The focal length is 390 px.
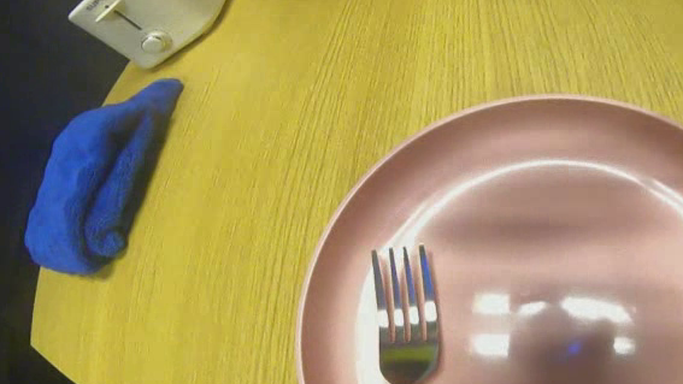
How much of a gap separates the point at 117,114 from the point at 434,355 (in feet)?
0.933

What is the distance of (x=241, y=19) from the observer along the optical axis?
14.77 inches

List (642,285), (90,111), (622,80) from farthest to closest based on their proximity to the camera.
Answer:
(90,111) → (622,80) → (642,285)

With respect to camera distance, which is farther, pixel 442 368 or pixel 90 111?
pixel 90 111

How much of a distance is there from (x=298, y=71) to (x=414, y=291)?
195mm

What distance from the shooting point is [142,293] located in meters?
0.236

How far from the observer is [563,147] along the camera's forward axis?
0.140 m

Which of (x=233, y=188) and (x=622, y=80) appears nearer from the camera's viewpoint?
(x=622, y=80)

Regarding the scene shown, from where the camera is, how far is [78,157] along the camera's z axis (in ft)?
0.825

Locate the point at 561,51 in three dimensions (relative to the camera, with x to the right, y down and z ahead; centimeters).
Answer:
(11.2, -9.5, 17.9)

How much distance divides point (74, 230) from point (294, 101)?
0.182 metres

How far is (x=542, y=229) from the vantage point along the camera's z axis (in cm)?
13.6

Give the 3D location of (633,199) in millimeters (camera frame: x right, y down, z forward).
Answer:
(110, -3, 122)

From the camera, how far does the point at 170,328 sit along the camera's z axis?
210 millimetres

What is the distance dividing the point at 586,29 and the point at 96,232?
347 mm

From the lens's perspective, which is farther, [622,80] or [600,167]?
[622,80]

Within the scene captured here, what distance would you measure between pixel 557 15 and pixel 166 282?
1.002 feet

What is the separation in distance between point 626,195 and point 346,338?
13.0 cm

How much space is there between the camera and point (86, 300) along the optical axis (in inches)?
10.79

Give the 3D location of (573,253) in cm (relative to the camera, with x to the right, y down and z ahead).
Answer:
(8.6, 2.3, 12.7)

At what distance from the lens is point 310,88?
24.8 centimetres

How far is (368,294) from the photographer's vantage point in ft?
0.500

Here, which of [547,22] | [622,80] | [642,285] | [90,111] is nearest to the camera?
[642,285]
